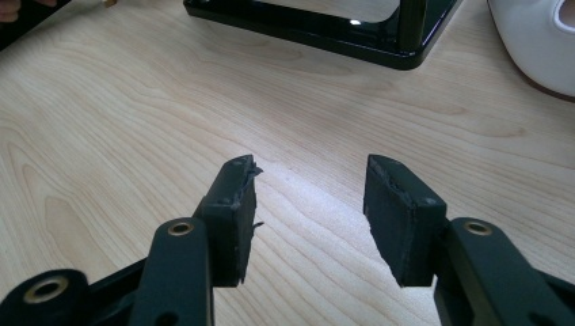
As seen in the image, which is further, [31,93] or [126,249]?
[31,93]

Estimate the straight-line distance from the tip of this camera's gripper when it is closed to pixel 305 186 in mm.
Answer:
77

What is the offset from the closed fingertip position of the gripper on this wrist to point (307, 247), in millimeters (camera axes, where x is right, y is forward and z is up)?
(3, 56, -42)

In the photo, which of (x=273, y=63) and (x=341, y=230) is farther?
(x=273, y=63)

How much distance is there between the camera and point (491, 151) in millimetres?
170

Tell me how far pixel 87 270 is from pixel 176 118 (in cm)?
13.0

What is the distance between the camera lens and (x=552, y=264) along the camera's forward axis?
13.7cm

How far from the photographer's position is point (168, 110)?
0.260 meters

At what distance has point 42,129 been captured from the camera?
0.294 metres

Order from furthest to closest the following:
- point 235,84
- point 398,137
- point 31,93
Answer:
point 31,93 → point 235,84 → point 398,137

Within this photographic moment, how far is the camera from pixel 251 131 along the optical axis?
0.224 meters

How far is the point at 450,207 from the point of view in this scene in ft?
0.526

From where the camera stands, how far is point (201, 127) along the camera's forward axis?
23.9 cm

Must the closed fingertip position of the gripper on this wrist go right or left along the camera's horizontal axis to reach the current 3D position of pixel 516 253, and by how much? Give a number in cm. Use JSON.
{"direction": "right", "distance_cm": 3.8}

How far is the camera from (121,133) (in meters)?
0.260

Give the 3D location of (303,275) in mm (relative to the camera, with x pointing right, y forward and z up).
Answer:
(9, 162, -62)

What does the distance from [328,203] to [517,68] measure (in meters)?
0.155

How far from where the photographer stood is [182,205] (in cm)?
20.5

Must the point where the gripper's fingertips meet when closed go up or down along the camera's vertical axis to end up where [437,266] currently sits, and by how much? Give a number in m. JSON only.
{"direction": "down", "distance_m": 0.019}

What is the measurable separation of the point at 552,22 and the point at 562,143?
0.066 m

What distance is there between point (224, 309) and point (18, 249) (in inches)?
7.06

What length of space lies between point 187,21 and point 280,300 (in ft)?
1.017

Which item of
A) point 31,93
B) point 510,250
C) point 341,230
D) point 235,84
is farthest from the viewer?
point 31,93

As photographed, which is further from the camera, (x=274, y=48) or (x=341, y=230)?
(x=274, y=48)

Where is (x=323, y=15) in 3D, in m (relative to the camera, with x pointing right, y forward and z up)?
(0.032, 0.256, 0.128)

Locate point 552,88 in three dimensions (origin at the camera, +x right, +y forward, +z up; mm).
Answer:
(157, 173, 44)

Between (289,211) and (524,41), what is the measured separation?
0.572ft
